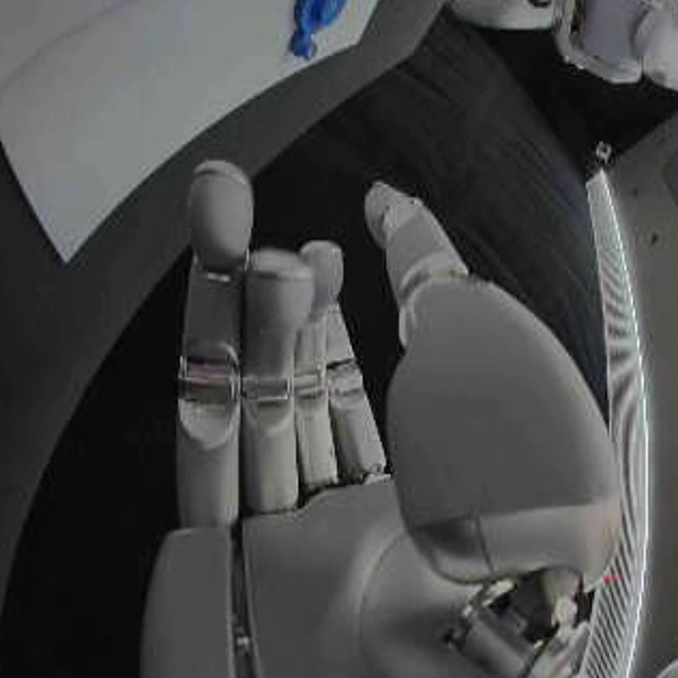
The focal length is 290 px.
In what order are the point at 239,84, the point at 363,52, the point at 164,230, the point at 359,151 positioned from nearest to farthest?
the point at 239,84
the point at 164,230
the point at 363,52
the point at 359,151

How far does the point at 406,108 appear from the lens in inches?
37.43

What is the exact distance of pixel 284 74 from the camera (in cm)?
23.2

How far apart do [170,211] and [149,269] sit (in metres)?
0.055

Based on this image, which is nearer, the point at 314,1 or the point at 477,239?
the point at 314,1

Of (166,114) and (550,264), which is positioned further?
(550,264)

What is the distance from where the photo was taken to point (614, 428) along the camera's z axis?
88.7 centimetres

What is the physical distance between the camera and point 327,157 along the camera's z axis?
0.727m

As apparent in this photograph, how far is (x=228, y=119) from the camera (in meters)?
0.225

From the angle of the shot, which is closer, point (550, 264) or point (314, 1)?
point (314, 1)

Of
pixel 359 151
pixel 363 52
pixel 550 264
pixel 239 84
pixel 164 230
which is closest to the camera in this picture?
pixel 239 84

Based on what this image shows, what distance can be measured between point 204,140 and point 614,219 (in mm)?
2689

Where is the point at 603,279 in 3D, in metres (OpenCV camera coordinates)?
(1.722, -0.288, 1.347)

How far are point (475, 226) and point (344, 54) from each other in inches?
29.93

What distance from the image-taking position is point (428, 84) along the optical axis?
1.095 metres

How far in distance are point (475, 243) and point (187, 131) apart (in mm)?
924

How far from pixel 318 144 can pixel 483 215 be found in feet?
2.143

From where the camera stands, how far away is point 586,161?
2002 mm

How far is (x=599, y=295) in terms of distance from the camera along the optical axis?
1.308 m

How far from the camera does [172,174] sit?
20.7 cm

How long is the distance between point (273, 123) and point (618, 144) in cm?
350.0

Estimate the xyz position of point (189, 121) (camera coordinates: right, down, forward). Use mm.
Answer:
(-113, -122, 173)

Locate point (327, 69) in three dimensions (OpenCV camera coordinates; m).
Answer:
(-0.026, -0.285, 0.319)
